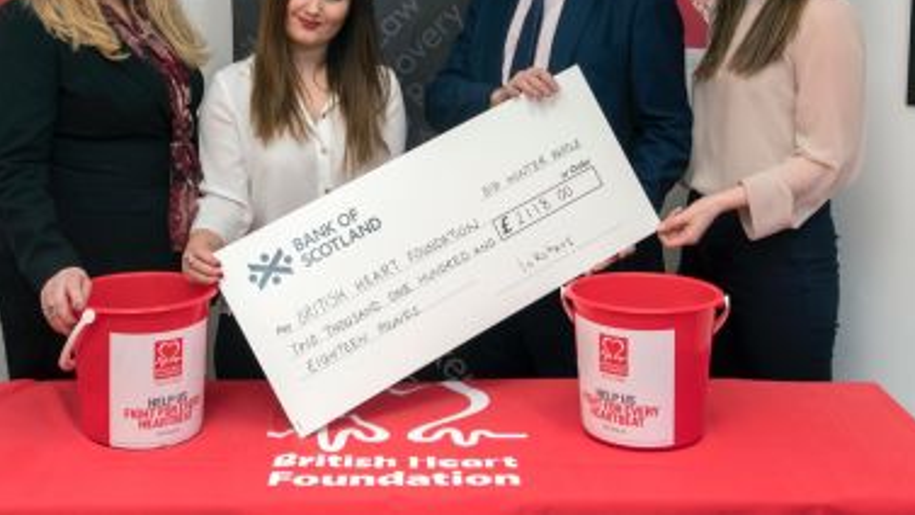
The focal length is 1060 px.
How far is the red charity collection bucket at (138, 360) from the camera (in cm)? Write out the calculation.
Opposite edges: (138, 271), (138, 450)
Actual span ≈ 24.1 cm
Span in the image = 450 - 271 = 179 px
Distance from the camera = focal length × actual span / span in the image = 1060 × 24.1 / 179 = 142.7 cm
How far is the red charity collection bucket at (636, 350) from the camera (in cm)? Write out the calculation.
Opposite edges: (646, 273), (646, 450)
Actual span ≈ 23.7 cm
Span in the image = 450 - 273 = 177 px
Distance from the camera = focal length × actual span / span in the image = 1060 × 23.7 / 177 = 141.9 cm
